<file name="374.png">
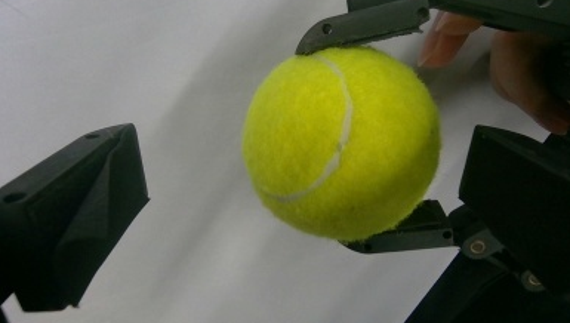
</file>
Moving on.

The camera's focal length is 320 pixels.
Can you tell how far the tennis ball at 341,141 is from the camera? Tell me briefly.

I'd estimate 9.0 centimetres.

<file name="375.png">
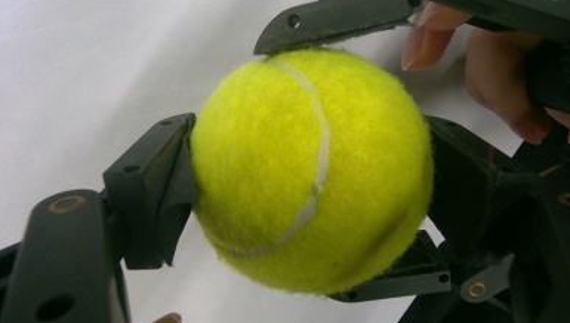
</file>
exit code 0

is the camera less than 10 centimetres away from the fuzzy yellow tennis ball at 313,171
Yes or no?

Yes

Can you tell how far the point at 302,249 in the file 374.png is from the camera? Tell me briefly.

Around 19.6 centimetres.

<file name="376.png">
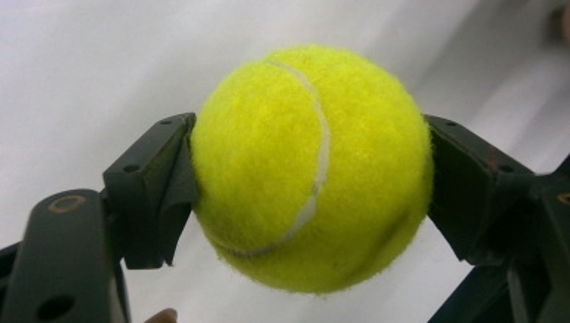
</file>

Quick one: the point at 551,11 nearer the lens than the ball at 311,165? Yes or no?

No

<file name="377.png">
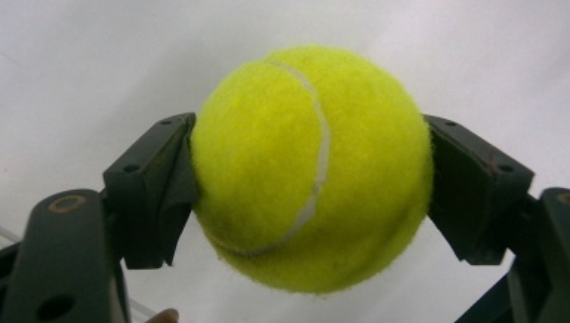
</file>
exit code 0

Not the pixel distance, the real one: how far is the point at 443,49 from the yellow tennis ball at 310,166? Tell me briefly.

Just about 12.6 centimetres.

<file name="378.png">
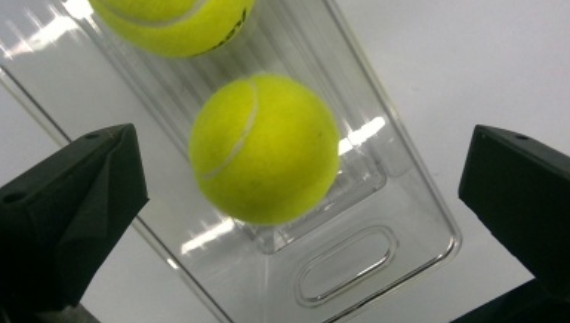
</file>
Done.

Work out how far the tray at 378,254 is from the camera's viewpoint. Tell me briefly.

Looks like 15.1 centimetres.

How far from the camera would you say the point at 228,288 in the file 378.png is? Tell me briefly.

About 20.0 centimetres from the camera.

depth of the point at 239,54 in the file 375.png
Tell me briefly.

Roughly 15.1 centimetres from the viewpoint.

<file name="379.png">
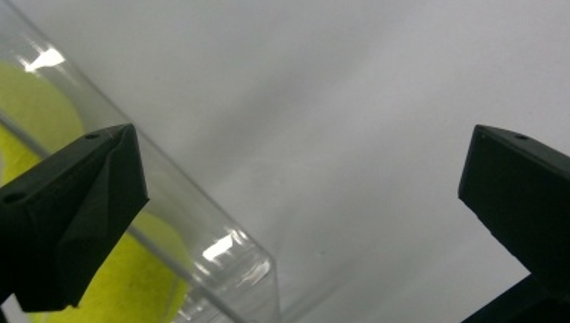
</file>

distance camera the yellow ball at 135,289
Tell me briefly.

Estimated at 14.2 centimetres.

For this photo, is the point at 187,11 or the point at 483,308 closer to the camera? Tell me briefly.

It looks like the point at 187,11 is nearer.

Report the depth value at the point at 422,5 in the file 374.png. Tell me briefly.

Approximately 9.9 centimetres.

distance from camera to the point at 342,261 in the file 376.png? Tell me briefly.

Roughly 7.6 centimetres from the viewpoint.

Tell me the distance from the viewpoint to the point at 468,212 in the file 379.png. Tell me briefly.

It's roughly 20.4 centimetres from the lens.

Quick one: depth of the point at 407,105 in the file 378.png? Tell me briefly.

18.2 centimetres, roughly.

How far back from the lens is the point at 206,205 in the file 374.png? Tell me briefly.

Looks like 18.1 centimetres.

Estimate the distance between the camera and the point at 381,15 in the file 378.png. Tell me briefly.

About 16.6 centimetres from the camera.

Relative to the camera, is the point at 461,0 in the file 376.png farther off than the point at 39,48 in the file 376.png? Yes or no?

Yes

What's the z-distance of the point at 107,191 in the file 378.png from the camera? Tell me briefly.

Somewhere near 7.2 centimetres.

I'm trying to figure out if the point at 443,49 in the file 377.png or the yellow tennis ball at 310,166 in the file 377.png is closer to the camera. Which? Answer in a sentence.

The yellow tennis ball at 310,166 in the file 377.png sits closer.

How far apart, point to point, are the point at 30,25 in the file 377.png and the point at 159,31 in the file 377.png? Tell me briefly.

That's roughly 5.1 centimetres.

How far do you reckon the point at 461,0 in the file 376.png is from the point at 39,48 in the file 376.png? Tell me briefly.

Roughly 20.2 centimetres.

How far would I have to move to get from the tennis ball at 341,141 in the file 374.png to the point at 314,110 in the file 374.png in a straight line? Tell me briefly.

About 1.2 centimetres.

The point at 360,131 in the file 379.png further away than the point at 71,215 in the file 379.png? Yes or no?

Yes

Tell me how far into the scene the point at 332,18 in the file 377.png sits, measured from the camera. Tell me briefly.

Close to 14.5 centimetres.

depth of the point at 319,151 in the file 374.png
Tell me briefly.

Depth: 9.1 centimetres.

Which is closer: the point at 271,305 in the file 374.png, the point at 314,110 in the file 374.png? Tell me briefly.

It's the point at 314,110 in the file 374.png.

